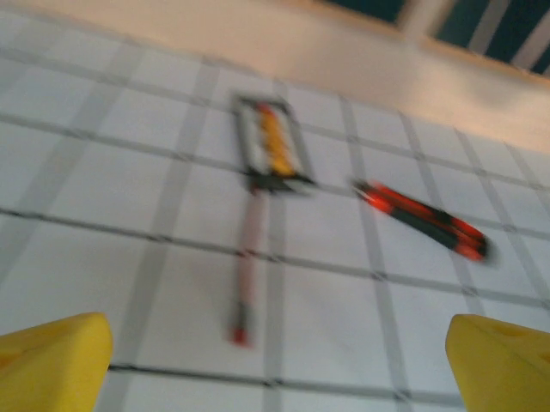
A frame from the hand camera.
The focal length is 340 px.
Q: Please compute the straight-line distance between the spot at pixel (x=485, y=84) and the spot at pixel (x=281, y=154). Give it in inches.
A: Roughly 13.8 in.
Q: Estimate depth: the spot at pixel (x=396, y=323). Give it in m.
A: Roughly 0.290 m.
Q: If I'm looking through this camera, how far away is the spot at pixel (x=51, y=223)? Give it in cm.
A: Roughly 26.3 cm.
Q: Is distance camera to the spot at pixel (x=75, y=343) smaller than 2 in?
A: No.
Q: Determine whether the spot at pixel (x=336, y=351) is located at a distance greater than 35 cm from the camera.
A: No.
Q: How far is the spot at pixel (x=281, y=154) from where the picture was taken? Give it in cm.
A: Roughly 35.3 cm.
